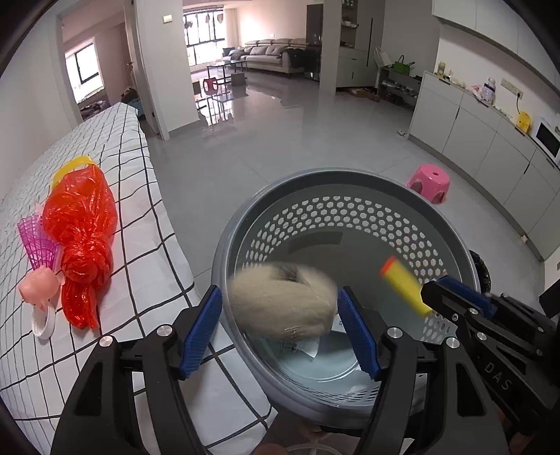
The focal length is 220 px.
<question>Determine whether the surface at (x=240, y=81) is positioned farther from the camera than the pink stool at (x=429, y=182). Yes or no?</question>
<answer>yes</answer>
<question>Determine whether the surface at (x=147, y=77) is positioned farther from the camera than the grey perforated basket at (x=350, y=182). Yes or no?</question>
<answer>yes</answer>
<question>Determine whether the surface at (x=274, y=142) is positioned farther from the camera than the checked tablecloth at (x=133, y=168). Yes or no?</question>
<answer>yes</answer>
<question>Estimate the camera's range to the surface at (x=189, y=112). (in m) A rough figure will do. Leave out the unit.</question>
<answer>1.85</answer>
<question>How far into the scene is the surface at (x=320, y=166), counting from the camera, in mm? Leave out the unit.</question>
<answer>1479</answer>
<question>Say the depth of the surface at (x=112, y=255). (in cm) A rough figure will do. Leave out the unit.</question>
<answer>14</answer>
